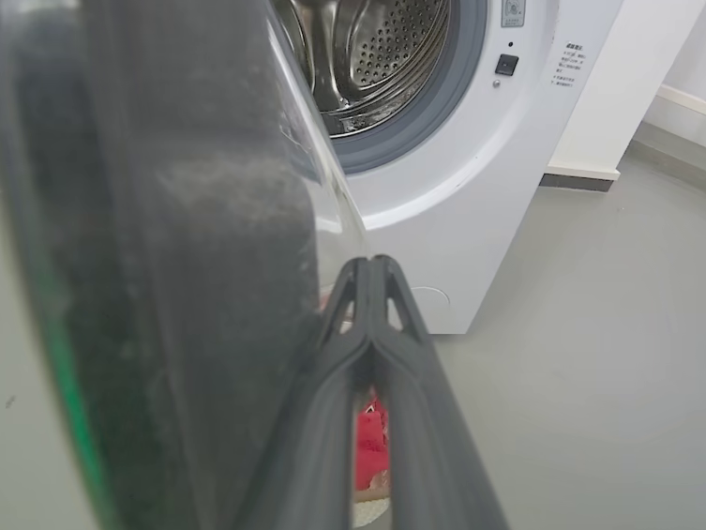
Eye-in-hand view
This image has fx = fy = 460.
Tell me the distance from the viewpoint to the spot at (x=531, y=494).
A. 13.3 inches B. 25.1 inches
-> B
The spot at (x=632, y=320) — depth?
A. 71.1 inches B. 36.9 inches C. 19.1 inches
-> B
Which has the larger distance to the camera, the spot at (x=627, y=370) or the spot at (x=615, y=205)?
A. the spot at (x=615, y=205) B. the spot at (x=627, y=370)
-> A
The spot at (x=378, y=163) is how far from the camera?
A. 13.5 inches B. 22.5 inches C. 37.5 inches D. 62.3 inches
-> B
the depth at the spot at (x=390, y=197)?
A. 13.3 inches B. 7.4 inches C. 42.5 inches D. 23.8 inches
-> D
